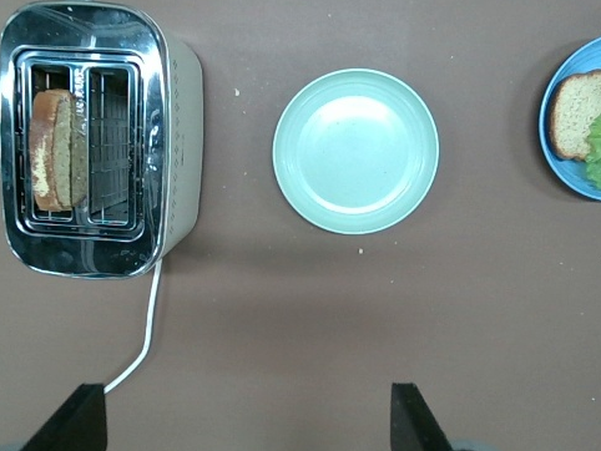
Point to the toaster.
x=97, y=141
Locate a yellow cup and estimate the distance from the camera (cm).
not in the image
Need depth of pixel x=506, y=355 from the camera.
65.9 cm
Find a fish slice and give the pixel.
fish slice not found
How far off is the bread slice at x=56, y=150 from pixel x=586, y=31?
60.2 cm
